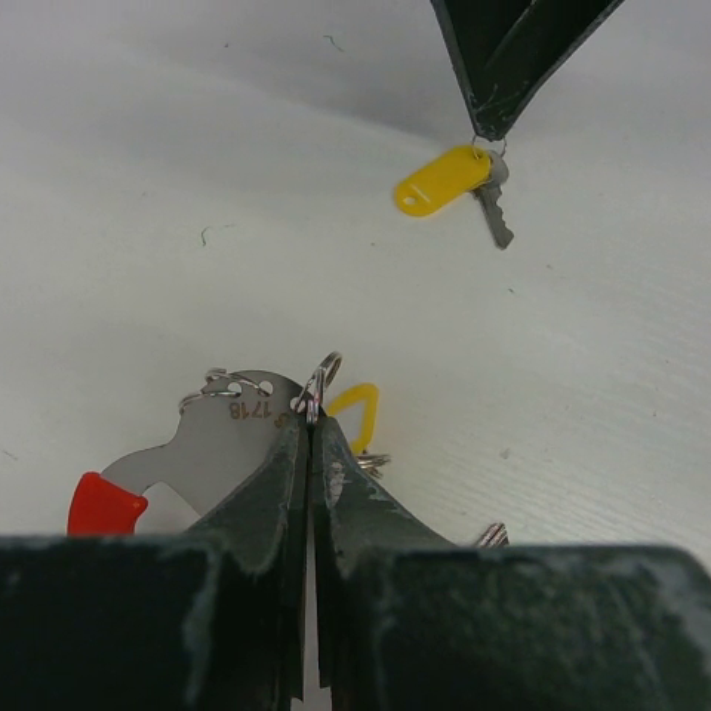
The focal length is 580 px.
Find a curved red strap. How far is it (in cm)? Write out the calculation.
Pixel: (105, 510)
Edges: (71, 503), (147, 503)
Size in pixels = 147 − 71 = 76 px
Physical size ≈ 2.3 cm
Distance from the camera = focal length × physical size / size in pixels = 580 × 2.3 / 76 = 17.6 cm
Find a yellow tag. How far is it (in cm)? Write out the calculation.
Pixel: (464, 166)
Edges: (397, 206), (487, 155)
Size in pixels = √((487 − 397)² + (206 − 155)²) = 103 px
Physical size ≈ 4.9 cm
Distance from the camera = focal length × physical size / size in pixels = 580 × 4.9 / 103 = 27.6 cm
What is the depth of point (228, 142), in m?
0.280
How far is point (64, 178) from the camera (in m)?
0.279
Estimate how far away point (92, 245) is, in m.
0.262
